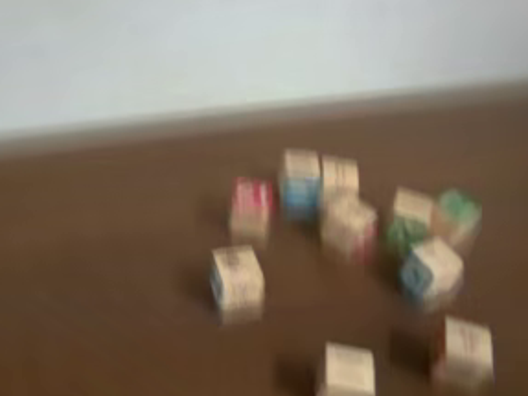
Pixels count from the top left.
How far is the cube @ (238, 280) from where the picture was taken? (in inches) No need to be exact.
That's 16 inches.
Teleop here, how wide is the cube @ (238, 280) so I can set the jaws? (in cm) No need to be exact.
roughly 4 centimetres
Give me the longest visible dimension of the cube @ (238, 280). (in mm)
close to 54 millimetres
